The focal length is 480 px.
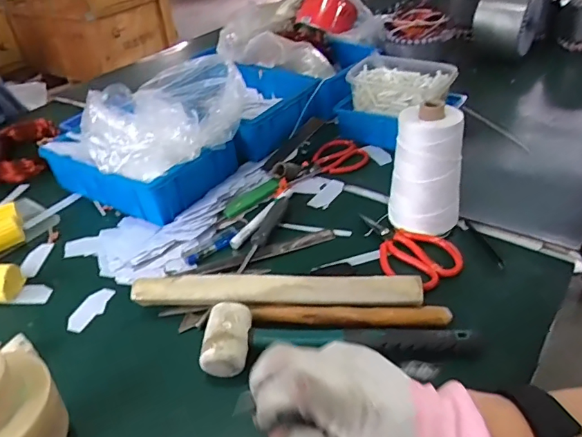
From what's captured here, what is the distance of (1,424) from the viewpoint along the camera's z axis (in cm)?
38.8

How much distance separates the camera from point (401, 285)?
0.522 meters

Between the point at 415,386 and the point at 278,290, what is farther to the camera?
the point at 278,290

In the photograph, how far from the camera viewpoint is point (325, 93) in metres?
0.846

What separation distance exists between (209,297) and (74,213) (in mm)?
342

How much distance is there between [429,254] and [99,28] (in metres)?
2.350

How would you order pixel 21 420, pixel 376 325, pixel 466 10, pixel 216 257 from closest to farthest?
pixel 21 420
pixel 376 325
pixel 216 257
pixel 466 10

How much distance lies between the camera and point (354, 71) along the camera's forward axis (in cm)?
82.4

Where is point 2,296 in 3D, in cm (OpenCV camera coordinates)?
(-36.9, 10.0, 60.9)

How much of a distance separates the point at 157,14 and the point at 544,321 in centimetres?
259.0

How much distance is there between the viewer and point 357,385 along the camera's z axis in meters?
0.278

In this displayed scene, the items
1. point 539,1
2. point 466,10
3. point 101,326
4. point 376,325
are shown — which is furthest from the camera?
point 466,10

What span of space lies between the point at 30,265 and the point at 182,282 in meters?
0.263

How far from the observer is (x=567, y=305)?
56.43 inches

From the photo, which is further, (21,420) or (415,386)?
(21,420)

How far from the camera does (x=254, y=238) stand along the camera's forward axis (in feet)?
2.148

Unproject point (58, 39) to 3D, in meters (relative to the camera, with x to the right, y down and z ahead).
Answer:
(-1.175, -0.906, 2.409)

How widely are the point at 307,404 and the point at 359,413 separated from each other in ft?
0.115

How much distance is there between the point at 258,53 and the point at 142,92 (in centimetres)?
25.0

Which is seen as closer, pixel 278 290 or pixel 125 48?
pixel 278 290

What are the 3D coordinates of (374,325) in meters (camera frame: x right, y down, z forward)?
(0.092, 0.117, 0.524)

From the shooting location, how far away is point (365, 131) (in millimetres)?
831

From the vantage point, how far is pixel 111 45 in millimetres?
2458
